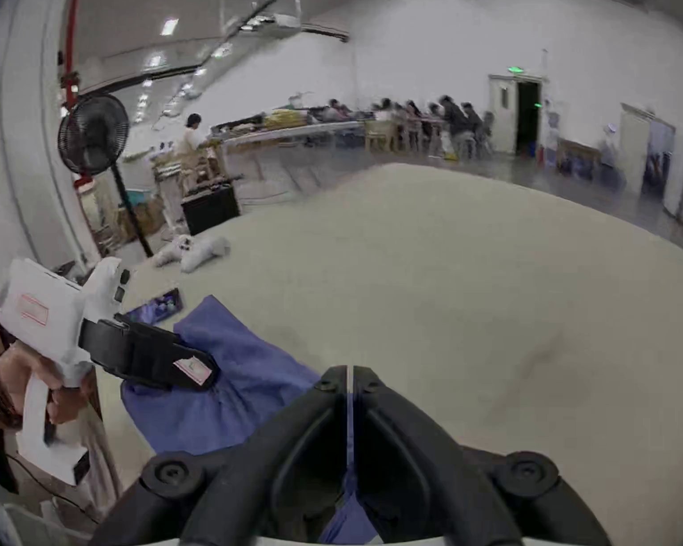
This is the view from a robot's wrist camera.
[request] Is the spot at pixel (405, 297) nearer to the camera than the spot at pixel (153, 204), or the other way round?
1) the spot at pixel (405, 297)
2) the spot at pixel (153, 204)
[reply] 1)
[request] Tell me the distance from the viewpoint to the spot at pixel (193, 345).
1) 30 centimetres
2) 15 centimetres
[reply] 1)
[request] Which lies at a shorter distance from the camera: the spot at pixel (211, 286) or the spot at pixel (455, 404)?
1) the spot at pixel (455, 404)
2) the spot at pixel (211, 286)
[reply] 1)
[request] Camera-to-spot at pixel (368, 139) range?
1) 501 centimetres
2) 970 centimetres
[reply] 1)
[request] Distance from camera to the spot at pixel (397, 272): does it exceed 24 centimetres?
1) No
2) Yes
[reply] 2)
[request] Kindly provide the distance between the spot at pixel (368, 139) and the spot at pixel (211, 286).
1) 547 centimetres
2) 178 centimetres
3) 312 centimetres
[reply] 1)
